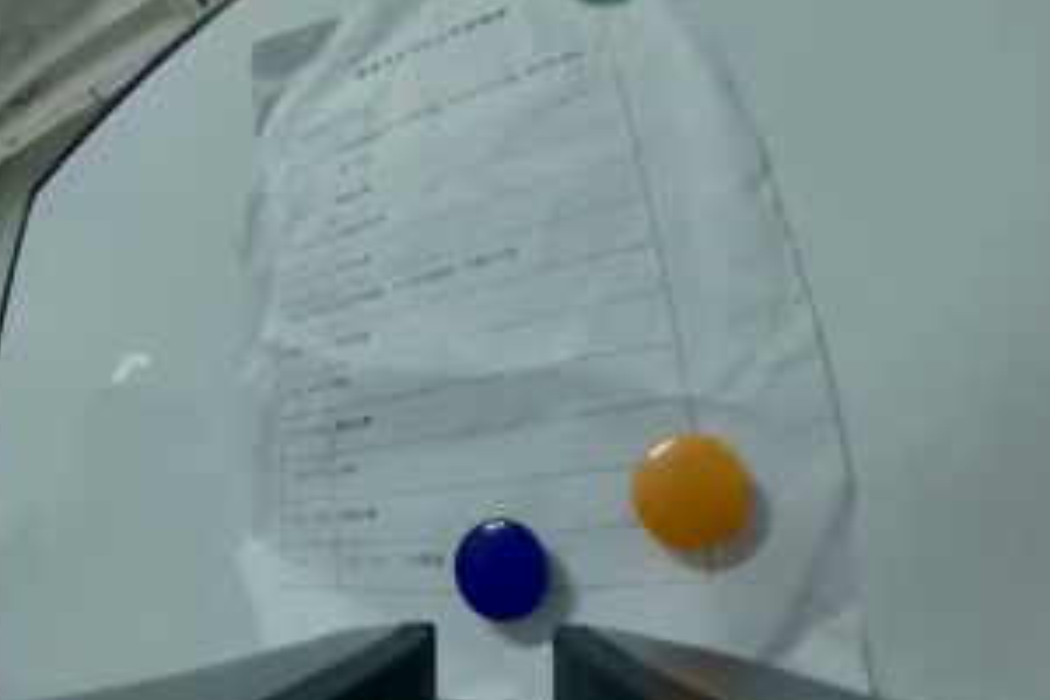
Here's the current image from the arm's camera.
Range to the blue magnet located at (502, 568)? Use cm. 14.4 centimetres
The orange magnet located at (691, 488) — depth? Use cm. 12.7 centimetres
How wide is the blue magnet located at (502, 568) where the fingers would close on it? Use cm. 2.7 centimetres
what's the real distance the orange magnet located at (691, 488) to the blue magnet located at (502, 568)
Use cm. 5.6 centimetres
